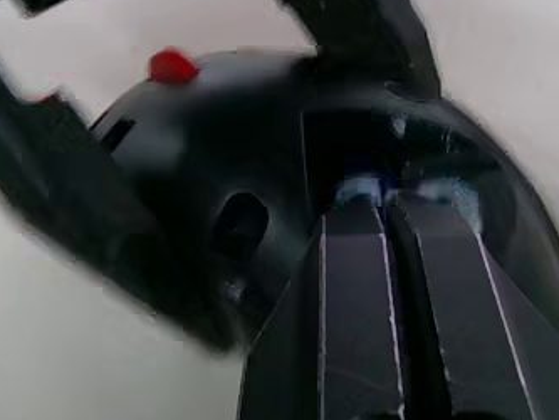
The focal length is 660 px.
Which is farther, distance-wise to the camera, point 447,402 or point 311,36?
point 311,36

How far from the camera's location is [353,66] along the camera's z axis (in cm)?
13.8

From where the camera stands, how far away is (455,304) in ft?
0.217

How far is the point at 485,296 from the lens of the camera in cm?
6.7

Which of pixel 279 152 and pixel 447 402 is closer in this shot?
pixel 447 402

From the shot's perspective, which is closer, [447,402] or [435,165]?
[447,402]

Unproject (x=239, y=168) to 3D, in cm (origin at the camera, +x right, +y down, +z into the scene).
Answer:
(-0.7, -0.7, 11.3)

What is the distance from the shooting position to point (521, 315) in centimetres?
6.6

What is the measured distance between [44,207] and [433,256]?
61mm

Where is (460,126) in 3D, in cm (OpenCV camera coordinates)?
(3.4, -1.6, 12.2)

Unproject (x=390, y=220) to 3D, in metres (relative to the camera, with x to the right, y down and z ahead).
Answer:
(0.015, 0.001, 0.089)

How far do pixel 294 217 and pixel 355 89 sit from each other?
3.2 cm

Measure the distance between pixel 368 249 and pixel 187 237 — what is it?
4.6 cm

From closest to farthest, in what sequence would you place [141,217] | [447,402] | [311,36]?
[447,402] < [141,217] < [311,36]

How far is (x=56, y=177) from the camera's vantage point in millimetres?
103

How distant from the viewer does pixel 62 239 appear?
10.4 centimetres

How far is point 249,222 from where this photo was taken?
0.359 ft

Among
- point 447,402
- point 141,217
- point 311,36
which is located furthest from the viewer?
point 311,36

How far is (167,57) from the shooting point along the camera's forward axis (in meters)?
0.138

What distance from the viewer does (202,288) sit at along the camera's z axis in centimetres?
11.1

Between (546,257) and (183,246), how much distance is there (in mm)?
63

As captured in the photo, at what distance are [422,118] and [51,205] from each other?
0.213ft
